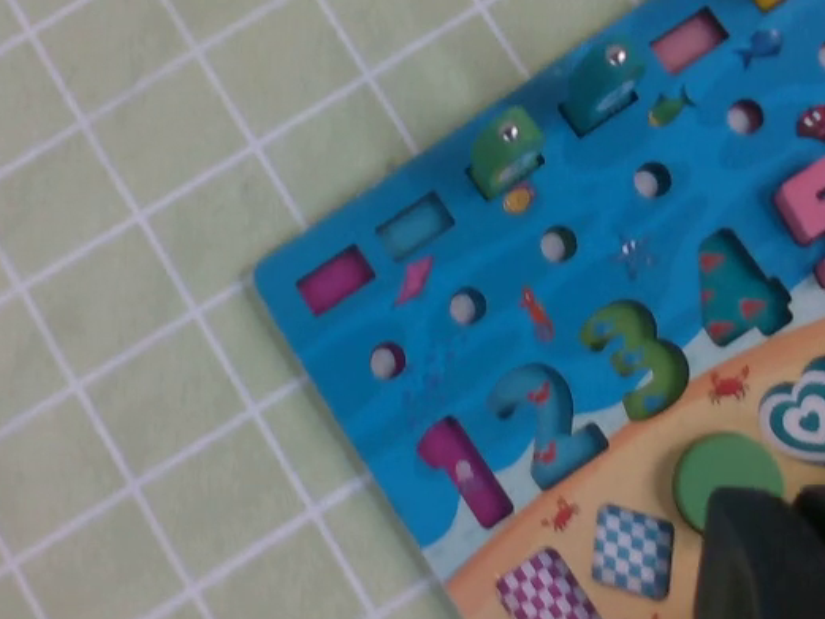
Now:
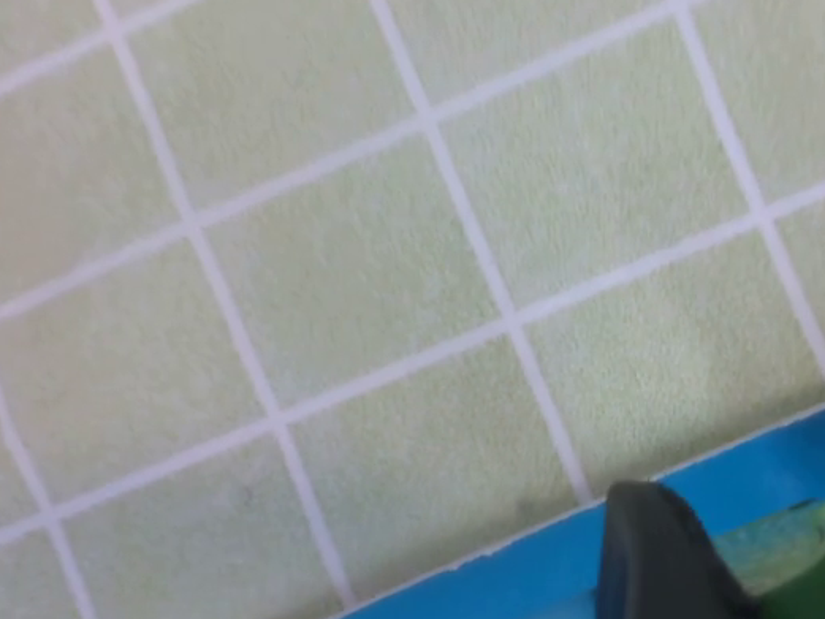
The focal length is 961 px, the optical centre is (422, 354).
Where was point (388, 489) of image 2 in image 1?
[319, 170]
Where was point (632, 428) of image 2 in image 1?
[438, 116]
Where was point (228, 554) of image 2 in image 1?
[239, 219]
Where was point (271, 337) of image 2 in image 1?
[244, 104]
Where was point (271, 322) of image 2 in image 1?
[243, 96]
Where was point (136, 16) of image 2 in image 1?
out of view
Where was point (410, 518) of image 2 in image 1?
[333, 182]
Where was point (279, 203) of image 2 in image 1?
[238, 35]
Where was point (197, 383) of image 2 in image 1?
[208, 134]
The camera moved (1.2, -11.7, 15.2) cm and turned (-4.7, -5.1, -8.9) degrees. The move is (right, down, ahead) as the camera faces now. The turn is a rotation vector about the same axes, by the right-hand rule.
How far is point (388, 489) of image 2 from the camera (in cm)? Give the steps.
Same point in image 1: (319, 170)
Lens distortion: small
Corrected for the turn = (319, 170) rotated by (4.7, 5.1, 8.9) degrees = (440, 81)
Shift in y = 81 - 489 = -408 px
Pixels from centre = 81 - 354 = -273 px
Depth = (focal length * move down - pixels from centre * move ahead) / shift = (961 * (-11.7) - (-273) * 15.2) / (-408) = (-11243.7 - (-4149.6)) / (-408) = -7094.1 / (-408) = 17.4 cm
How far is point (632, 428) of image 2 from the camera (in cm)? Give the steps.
Same point in image 1: (438, 116)
Lens distortion: small
Corrected for the turn = (438, 116) rotated by (4.7, 5.1, 8.9) degrees = (569, 41)
Shift in y = 41 - 428 = -387 px
Pixels from centre = 41 - 354 = -313 px
Depth = (focal length * move down - pixels from centre * move ahead) / shift = (961 * (-11.7) - (-313) * 15.2) / (-387) = (-11243.7 - (-4757.6)) / (-387) = -6486.1 / (-387) = 16.8 cm
